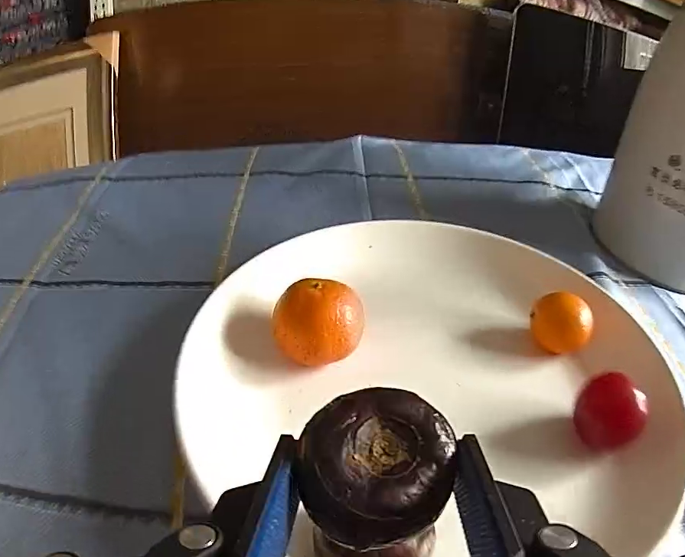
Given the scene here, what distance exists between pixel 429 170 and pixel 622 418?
1.103 ft

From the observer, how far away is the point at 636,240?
0.35 m

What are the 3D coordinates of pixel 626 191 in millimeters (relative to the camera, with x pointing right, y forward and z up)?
(241, 348, 82)

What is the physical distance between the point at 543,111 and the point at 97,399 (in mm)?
1077

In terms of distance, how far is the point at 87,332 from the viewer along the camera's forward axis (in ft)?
0.86

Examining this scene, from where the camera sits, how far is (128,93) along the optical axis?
91.8 cm

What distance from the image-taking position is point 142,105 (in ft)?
3.07

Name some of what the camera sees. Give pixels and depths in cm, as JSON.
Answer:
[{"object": "white plate", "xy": [650, 503], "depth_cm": 15.7}]

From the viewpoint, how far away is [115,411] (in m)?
0.22

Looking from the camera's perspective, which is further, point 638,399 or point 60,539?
point 638,399

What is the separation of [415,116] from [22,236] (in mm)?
892

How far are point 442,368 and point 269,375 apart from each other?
0.09 m

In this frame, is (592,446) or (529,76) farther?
(529,76)

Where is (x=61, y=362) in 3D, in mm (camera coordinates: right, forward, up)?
(-169, 242, -45)

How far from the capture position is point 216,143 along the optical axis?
1.01 m

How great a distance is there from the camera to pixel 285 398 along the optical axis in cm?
22.5

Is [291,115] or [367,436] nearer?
[367,436]

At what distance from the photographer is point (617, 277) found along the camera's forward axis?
13.54 inches
